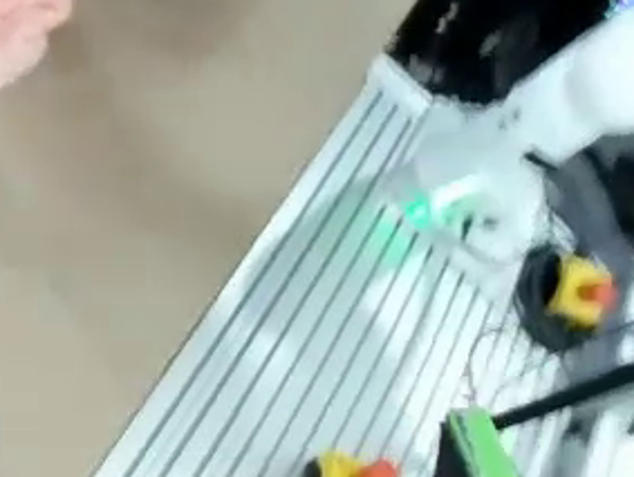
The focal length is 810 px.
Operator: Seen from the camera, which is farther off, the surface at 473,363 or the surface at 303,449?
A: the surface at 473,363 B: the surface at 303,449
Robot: A
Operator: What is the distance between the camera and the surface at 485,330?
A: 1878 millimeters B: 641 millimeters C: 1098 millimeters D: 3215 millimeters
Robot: C
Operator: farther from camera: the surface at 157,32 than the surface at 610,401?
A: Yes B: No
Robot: B
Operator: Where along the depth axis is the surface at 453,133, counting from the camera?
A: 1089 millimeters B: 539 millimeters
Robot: A
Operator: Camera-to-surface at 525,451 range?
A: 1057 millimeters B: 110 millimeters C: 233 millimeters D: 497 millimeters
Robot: A
